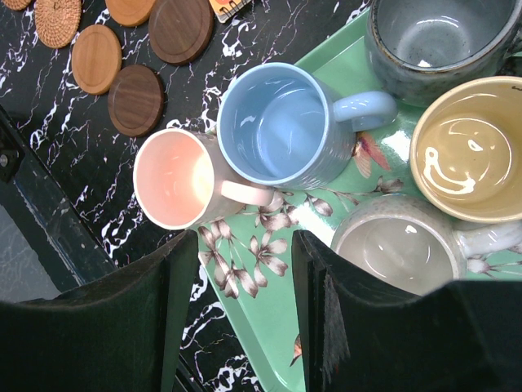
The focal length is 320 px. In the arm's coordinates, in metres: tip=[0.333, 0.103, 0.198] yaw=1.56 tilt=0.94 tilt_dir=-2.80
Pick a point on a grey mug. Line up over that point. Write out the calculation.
Grey mug: pixel (428, 46)
Going straight down, the gripper lands at: (327, 212)
Gap right in the image ≈ 0.087 m
Gap up in the image ≈ 0.139 m
Image right, in the arm's axes = (cos(yaw), sin(yaw)) = (cos(1.56), sin(1.56)) = (0.011, 1.000)
Image up, in the arm's axes = (-sin(yaw), cos(yaw)) = (-1.000, 0.011)
Move = gap right · image right + gap up · image up = 0.087 · (0.011, 1.000) + 0.139 · (-1.000, 0.011) = (-0.138, 0.089) m
New position = tip + move = (0.333, 0.103) + (-0.138, 0.089) = (0.195, 0.192) m
Distance to move = √((-0.138)² + 0.089²) = 0.164 m
Lined up to begin with (within 0.02 m)? 0.164 ≥ 0.02, so no
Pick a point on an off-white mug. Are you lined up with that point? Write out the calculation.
Off-white mug: pixel (397, 237)
Going straight down, the gripper lands at: (327, 212)
Gap right in the image ≈ 0.063 m
Gap up in the image ≈ -0.020 m
Image right, in the arm's axes = (cos(yaw), sin(yaw)) = (cos(1.56), sin(1.56)) = (0.011, 1.000)
Image up, in the arm's axes = (-sin(yaw), cos(yaw)) = (-1.000, 0.011)
Move = gap right · image right + gap up · image up = 0.063 · (0.011, 1.000) + (-0.020) · (-1.000, 0.011) = (0.021, 0.063) m
New position = tip + move = (0.333, 0.103) + (0.021, 0.063) = (0.354, 0.166) m
Distance to move = √(0.021² + 0.063²) = 0.066 m
Lined up (within 0.02 m)? 0.066 ≥ 0.02, so no
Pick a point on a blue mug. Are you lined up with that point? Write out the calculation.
Blue mug: pixel (287, 135)
Going straight down, the gripper lands at: (327, 212)
Gap right in the image ≈ -0.039 m
Gap up in the image ≈ 0.076 m
Image right, in the arm's axes = (cos(yaw), sin(yaw)) = (cos(1.56), sin(1.56)) = (0.011, 1.000)
Image up, in the arm's axes = (-sin(yaw), cos(yaw)) = (-1.000, 0.011)
Move = gap right · image right + gap up · image up = -0.039 · (0.011, 1.000) + 0.076 · (-1.000, 0.011) = (-0.076, -0.038) m
New position = tip + move = (0.333, 0.103) + (-0.076, -0.038) = (0.257, 0.065) m
Distance to move = √((-0.076)² + (-0.038)²) = 0.085 m
Lined up (within 0.02 m)? 0.085 ≥ 0.02, so no
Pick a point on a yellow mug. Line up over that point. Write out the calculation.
Yellow mug: pixel (466, 139)
Going straight down, the gripper lands at: (327, 212)
Gap right in the image ≈ 0.113 m
Gap up in the image ≈ 0.060 m
Image right, in the arm's axes = (cos(yaw), sin(yaw)) = (cos(1.56), sin(1.56)) = (0.011, 1.000)
Image up, in the arm's axes = (-sin(yaw), cos(yaw)) = (-1.000, 0.011)
Move = gap right · image right + gap up · image up = 0.113 · (0.011, 1.000) + 0.060 · (-1.000, 0.011) = (-0.059, 0.114) m
New position = tip + move = (0.333, 0.103) + (-0.059, 0.114) = (0.274, 0.217) m
Distance to move = √((-0.059)² + 0.114²) = 0.128 m
Lined up to begin with (within 0.02 m)? 0.128 ≥ 0.02, so no
